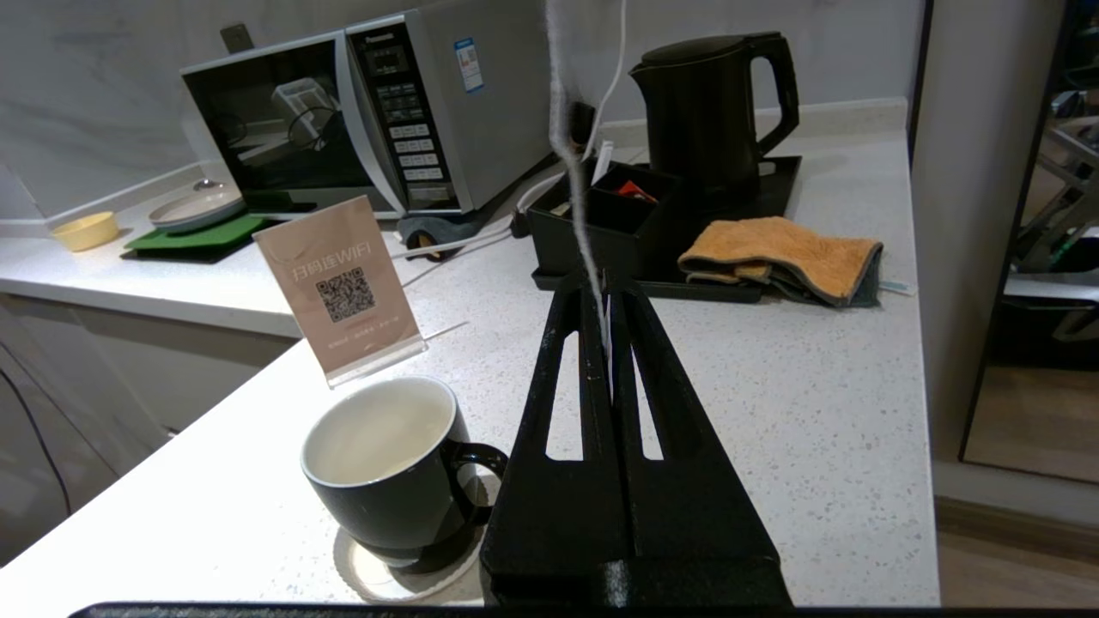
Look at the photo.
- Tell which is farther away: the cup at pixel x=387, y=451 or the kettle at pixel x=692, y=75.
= kettle
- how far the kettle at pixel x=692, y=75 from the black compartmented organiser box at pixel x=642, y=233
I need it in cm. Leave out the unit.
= 20.6
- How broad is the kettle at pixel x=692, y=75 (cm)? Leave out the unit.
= 18.2
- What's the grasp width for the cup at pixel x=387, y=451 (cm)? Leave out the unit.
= 11.9
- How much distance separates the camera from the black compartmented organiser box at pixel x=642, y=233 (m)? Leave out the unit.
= 0.540
